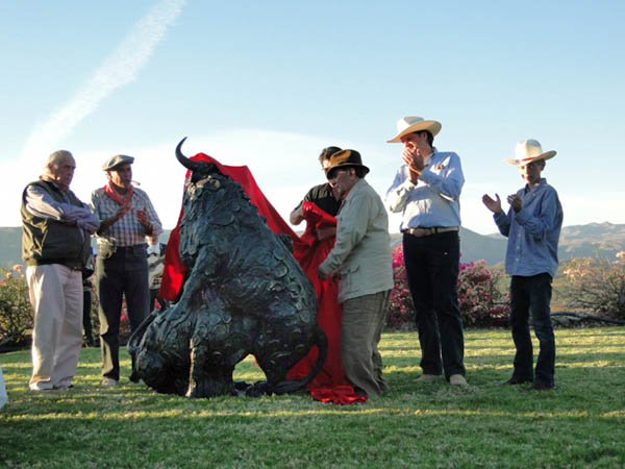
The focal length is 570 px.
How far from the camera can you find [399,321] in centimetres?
1295

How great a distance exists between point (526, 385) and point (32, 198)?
4979mm

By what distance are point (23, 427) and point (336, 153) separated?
3.22m

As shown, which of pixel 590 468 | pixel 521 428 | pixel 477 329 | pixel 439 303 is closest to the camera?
pixel 590 468

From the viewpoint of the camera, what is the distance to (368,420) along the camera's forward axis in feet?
12.6

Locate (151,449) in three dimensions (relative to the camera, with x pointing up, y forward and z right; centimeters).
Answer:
(-126, 335, -94)

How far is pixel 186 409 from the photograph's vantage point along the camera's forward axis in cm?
420

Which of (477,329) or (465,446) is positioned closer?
(465,446)

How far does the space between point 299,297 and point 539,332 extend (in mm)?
2154

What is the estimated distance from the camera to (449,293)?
17.6ft

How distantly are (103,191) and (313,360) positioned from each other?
2920 mm

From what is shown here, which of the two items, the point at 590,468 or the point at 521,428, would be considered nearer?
the point at 590,468

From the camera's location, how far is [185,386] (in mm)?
4746

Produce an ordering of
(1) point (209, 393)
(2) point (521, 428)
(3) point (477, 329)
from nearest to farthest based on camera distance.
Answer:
(2) point (521, 428)
(1) point (209, 393)
(3) point (477, 329)

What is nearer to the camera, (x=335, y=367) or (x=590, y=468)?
(x=590, y=468)

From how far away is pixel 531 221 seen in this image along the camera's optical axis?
498 centimetres

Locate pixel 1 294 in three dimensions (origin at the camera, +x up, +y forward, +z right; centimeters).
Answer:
(-131, 1248, -679)

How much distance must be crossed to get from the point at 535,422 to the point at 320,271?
6.43 feet

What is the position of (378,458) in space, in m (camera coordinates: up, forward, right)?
(-1.23, 3.14, 0.36)

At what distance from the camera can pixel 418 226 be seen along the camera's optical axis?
214 inches

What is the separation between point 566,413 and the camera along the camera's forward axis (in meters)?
4.07

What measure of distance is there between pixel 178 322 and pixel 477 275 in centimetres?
1016

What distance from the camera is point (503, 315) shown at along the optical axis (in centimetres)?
1272
